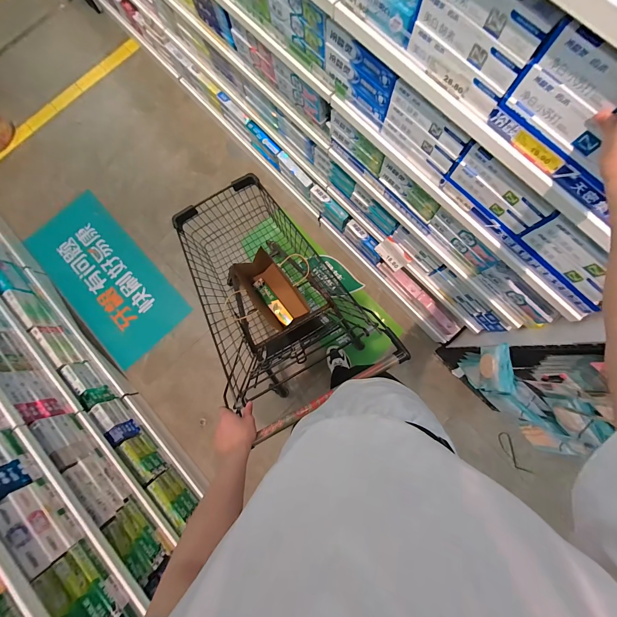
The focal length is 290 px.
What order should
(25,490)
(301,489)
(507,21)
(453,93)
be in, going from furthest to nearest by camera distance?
(25,490) → (453,93) → (507,21) → (301,489)

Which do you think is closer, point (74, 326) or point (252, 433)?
point (252, 433)

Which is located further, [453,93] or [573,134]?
[453,93]

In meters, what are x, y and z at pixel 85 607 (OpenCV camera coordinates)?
(-0.619, 0.829, 0.806)

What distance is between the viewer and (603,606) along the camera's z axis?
0.475 feet

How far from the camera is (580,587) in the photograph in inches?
6.10

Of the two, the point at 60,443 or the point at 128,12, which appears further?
the point at 128,12

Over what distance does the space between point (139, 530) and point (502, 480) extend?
1621 mm

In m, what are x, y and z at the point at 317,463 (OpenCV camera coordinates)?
(0.011, 0.202, 0.377)

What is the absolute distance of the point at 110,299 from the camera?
5.486 ft

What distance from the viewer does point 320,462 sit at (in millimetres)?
379

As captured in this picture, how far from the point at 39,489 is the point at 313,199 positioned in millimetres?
1525

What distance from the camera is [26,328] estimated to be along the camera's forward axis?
1349 millimetres

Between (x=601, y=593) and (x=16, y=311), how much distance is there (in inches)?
78.35

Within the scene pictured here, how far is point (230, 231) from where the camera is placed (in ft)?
3.868

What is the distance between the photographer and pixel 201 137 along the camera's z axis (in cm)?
182.8

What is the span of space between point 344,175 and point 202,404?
1410 mm

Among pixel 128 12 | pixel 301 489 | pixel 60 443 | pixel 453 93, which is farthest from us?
pixel 128 12

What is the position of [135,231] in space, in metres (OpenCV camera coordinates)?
(-0.963, -0.429, 1.615)

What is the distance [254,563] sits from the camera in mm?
272

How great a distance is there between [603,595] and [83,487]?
141.2 centimetres

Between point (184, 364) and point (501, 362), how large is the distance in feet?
4.793

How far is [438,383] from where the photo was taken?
152.2 cm
